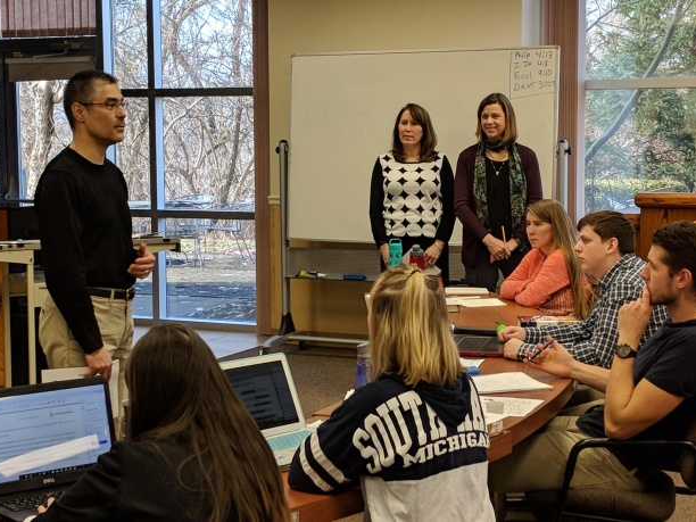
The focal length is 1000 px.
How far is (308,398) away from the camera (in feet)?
18.6

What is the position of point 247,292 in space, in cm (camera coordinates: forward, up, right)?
(815, -26, -82)

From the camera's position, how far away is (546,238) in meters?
4.41

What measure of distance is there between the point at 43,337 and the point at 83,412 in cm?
86

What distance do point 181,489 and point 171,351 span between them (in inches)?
9.3

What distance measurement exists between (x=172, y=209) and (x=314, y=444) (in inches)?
249

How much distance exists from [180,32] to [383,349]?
636 cm

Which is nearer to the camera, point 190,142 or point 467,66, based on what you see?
point 467,66

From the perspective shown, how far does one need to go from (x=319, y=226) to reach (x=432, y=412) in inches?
195

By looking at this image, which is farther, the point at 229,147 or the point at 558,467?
the point at 229,147

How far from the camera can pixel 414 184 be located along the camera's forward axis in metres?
5.43

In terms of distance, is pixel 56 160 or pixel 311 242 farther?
pixel 311 242

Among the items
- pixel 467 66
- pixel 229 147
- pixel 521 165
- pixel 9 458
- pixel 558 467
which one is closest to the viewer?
pixel 9 458

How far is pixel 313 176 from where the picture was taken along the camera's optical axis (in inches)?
277

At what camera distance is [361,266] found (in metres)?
7.12

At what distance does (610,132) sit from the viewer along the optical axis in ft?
23.4

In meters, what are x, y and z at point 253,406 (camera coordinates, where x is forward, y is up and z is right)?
(2.42, -0.35, -0.23)

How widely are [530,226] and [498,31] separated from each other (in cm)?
272

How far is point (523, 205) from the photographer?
542cm

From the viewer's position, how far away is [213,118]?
8.02 m

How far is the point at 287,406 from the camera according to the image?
2490mm

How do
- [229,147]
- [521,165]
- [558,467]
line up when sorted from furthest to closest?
1. [229,147]
2. [521,165]
3. [558,467]

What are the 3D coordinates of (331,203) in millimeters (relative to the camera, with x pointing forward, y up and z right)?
(7001, 407, -116)
